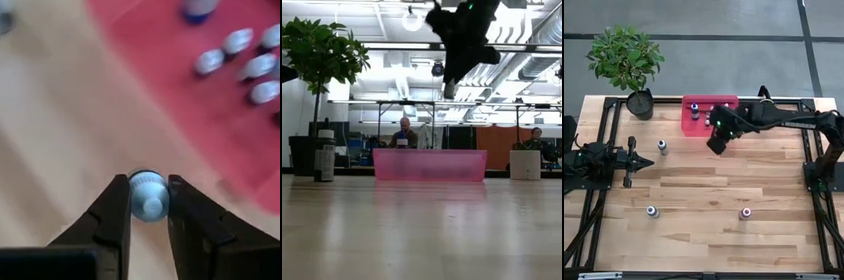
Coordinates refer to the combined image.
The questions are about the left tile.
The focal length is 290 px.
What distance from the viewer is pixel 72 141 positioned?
0.967ft

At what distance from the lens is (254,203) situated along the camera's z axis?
0.289 m

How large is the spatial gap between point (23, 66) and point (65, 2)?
3.38 inches

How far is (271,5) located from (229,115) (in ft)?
0.435

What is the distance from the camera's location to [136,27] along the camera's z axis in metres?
0.313

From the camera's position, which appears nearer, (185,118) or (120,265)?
(120,265)

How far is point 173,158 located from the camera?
0.296 m

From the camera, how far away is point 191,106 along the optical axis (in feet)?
0.999

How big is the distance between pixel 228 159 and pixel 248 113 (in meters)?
0.053

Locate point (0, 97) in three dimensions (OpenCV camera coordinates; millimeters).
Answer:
(-149, -46, 297)

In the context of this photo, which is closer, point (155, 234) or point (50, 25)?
point (155, 234)

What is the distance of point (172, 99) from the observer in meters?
0.304

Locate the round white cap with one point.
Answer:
(146,198)

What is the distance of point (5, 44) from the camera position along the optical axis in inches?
12.00

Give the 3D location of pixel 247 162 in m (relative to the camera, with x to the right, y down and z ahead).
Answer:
(0.109, 0.023, 0.298)

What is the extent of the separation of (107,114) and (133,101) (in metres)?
0.030

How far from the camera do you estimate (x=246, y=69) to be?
28.8 centimetres

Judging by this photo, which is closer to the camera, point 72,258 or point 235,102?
point 72,258
